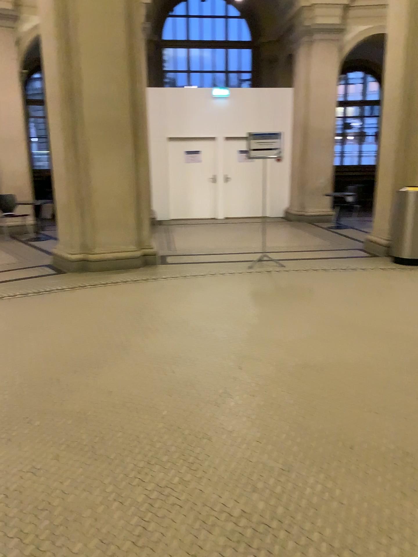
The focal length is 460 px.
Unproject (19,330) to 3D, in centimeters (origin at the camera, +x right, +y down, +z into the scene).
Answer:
(-157, 49, 386)

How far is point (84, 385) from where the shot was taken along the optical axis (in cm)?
290

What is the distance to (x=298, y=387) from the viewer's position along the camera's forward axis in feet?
9.37

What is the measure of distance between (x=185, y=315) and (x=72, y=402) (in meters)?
1.67

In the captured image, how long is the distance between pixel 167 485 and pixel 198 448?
0.29m

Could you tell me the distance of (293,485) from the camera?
199 centimetres

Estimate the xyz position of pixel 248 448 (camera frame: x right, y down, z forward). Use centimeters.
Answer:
(20, 86, 226)

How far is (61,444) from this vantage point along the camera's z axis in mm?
2293

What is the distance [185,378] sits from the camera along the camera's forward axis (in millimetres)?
2984

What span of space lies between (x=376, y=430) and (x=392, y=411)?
0.24 metres

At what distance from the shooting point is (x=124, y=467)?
2113 mm

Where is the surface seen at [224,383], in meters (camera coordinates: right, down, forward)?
(0.10, 0.70, 2.92)

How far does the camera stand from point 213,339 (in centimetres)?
364

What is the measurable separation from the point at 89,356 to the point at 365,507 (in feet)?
6.95

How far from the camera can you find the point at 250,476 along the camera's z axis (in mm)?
2057

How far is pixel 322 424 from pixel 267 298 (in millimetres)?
2257

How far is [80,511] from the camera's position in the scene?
185 cm

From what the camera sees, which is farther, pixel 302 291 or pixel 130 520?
pixel 302 291

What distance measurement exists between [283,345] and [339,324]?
0.72 m
